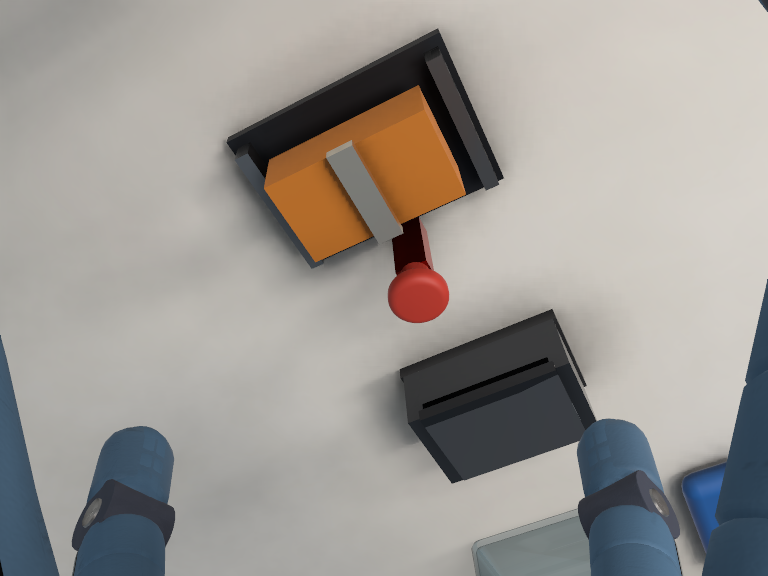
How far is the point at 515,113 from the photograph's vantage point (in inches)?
12.75

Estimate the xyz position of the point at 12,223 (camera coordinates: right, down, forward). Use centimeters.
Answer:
(-19.0, -3.3, 34.7)

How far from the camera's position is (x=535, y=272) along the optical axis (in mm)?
382

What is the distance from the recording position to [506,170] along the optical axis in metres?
0.342

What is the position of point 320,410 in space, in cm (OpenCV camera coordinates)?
(-4.1, 8.0, 44.1)

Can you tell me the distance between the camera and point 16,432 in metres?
0.054

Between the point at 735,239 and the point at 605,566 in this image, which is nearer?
the point at 605,566

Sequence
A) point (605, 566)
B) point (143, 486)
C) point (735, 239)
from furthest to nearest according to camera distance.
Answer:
point (735, 239)
point (143, 486)
point (605, 566)

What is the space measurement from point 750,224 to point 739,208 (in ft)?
0.046

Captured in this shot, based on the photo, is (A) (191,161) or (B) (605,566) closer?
(B) (605,566)

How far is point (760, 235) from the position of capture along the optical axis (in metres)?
0.374

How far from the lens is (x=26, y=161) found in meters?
0.326

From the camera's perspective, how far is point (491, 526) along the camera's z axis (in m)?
0.529

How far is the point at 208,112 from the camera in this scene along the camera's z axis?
31.6 cm

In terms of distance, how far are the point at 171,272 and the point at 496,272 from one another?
0.588ft

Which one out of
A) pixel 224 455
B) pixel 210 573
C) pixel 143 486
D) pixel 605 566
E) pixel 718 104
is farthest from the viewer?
pixel 210 573

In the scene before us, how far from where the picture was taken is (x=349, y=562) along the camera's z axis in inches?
21.67

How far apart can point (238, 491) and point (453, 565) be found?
0.643ft

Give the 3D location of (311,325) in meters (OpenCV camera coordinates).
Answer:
(-0.042, 0.022, 0.397)

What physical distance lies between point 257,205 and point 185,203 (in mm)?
36

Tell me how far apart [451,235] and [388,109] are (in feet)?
0.310

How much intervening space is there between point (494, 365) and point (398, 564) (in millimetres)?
254

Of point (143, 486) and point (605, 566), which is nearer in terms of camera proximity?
point (605, 566)
